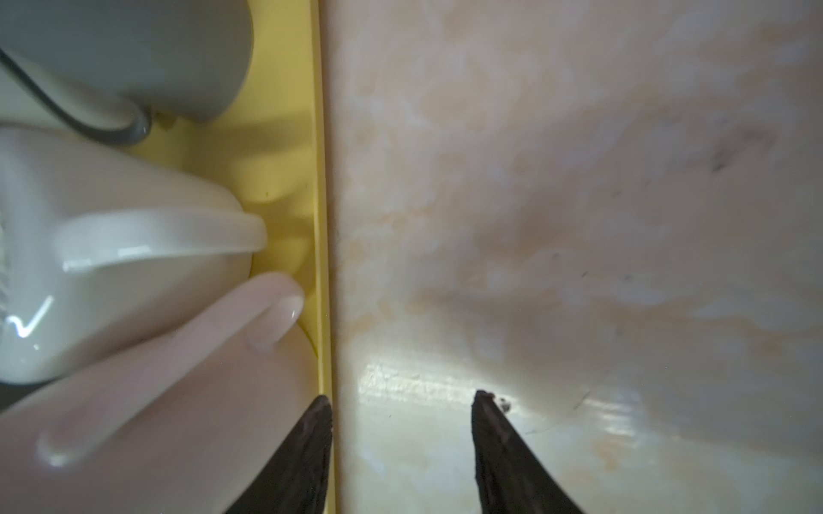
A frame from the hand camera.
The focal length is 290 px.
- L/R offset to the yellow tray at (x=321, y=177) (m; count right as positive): -0.038
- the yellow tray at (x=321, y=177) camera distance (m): 0.148
